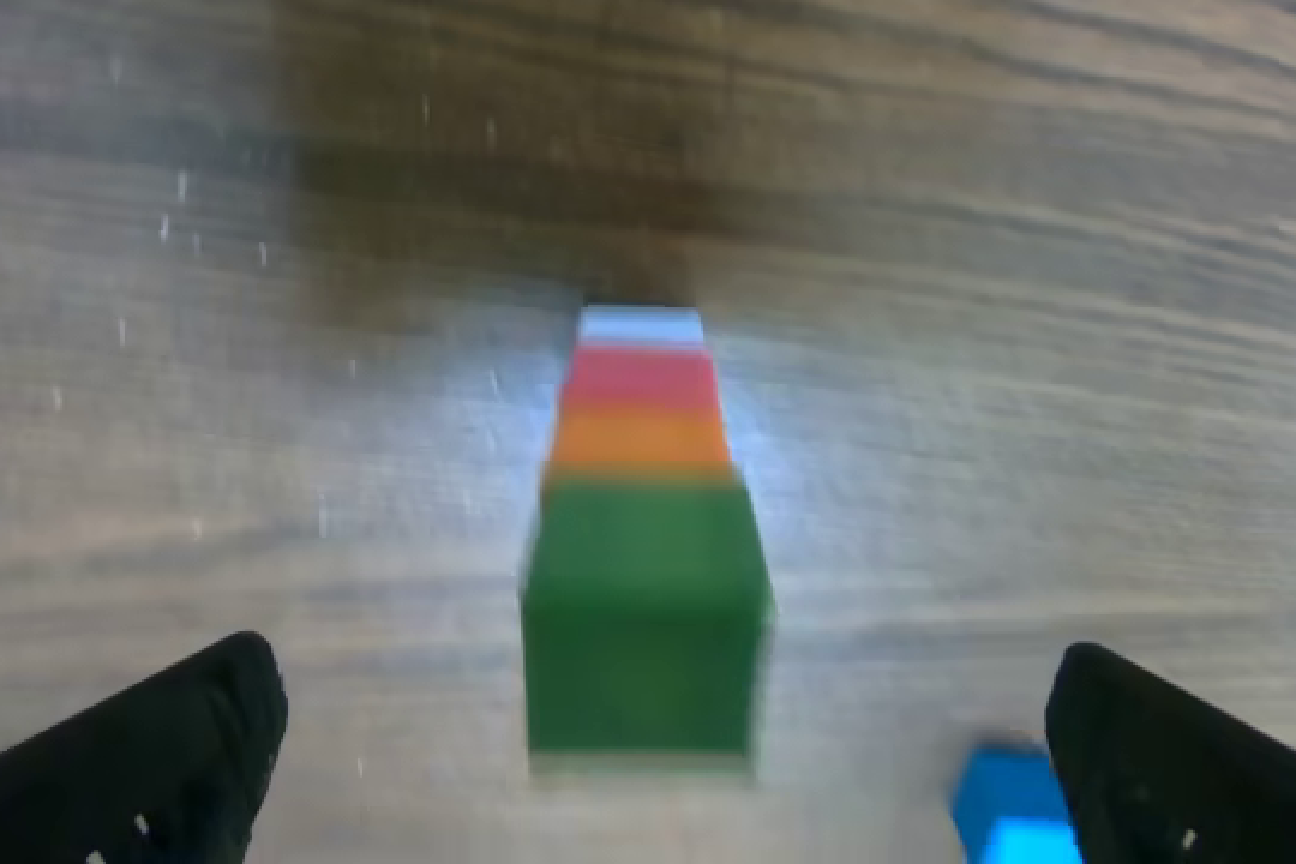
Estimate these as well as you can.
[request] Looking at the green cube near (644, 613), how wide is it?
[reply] The green cube near (644, 613) has a width of 0.025 metres.
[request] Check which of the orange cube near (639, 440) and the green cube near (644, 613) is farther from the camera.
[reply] Of the orange cube near (639, 440) and the green cube near (644, 613), the one sitting further away is the orange cube.
